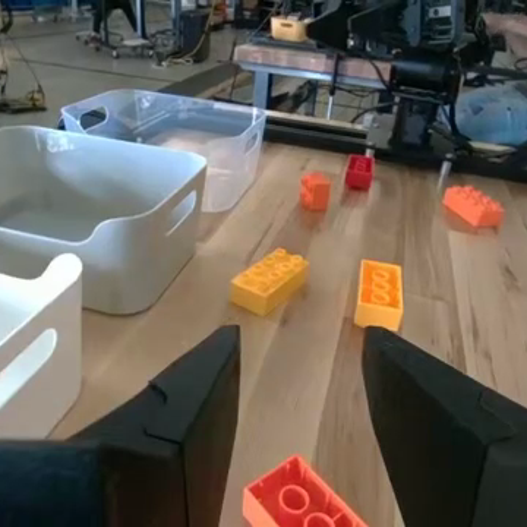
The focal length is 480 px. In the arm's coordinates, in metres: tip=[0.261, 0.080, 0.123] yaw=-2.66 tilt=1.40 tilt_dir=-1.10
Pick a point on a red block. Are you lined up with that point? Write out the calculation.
Red block: pixel (300, 499)
Going straight down, the gripper lands: below the picture
Error right in the picture ~ 0.012 m
Error up in the picture ~ 0.041 m
Picture right, in the arm's axes = (cos(yaw), sin(yaw)) = (cos(-2.66), sin(-2.66)) = (-0.886, -0.463)
Picture up, in the arm's axes = (-sin(yaw), cos(yaw)) = (0.463, -0.886)
Move = error right * picture right + error up * picture up = 0.012 * (-0.886, -0.463) + 0.041 * (0.463, -0.886) = (0.008, -0.042) m
Goal = tip + move = (0.261, 0.080) + (0.008, -0.042) = (0.269, 0.038) m
Length of the move = sqrt(0.008**2 + (-0.042)**2) = 0.043 m
Lined up (within 0.02 m)? 0.043 >= 0.02, so no
